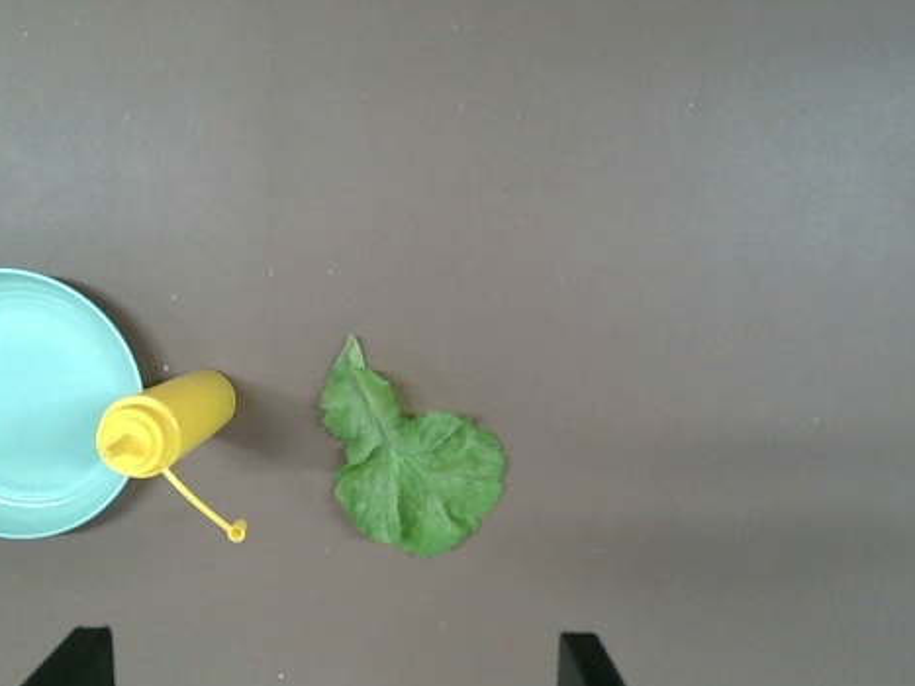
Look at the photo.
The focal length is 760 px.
**Question:** If the photo were cut along a vertical line running between the leaf and the yellow bottle at 145,430, which piece would hold the leaf, the right or left one?
**Answer:** right

**Question:** After a horizontal flip of this photo, the gripper would be on which side of the yellow bottle at 145,430: right or left?
**Answer:** left

